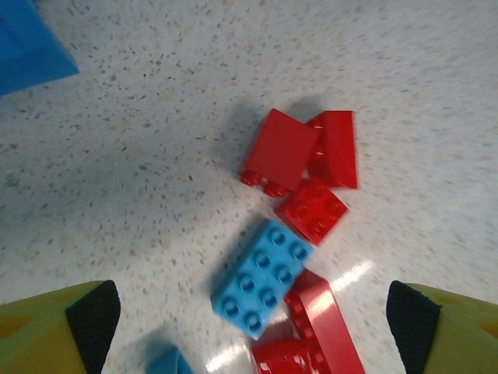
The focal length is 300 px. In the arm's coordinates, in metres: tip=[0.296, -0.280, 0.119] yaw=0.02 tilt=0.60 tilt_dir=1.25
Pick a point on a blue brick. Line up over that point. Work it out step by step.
Blue brick: pixel (260, 285)
Spot straight below the gripper: (217, 254)
Error right in the image ≈ 0.023 m
Error up in the image ≈ -0.015 m
Image right, in the arm's axes = (cos(yaw), sin(yaw)) = (cos(0.02), sin(0.02)) = (1.000, 0.020)
Image up, in the arm's axes = (-sin(yaw), cos(yaw)) = (-0.020, 1.000)
Move = error right × image right + error up × image up = 0.023 × (1.000, 0.020) + (-0.015) × (-0.020, 1.000) = (0.023, -0.015) m
Goal = tip + move = (0.296, -0.280) + (0.023, -0.015) = (0.319, -0.295) m
Length of the move = √(0.023² + (-0.015)²) = 0.027 m
Already lined up (within 0.02 m)? 0.027 ≥ 0.02, so no
